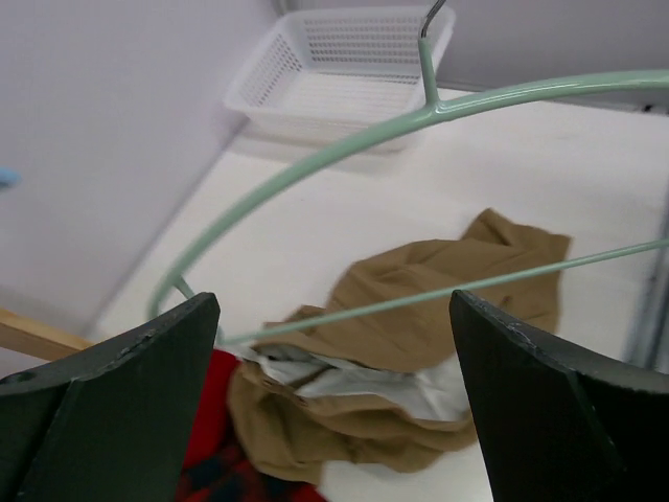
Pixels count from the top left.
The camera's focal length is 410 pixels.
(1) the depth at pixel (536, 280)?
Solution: Roughly 19.1 in.
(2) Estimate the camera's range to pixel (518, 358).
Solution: That's 3.7 in.
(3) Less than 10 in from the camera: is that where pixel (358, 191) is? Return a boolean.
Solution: false
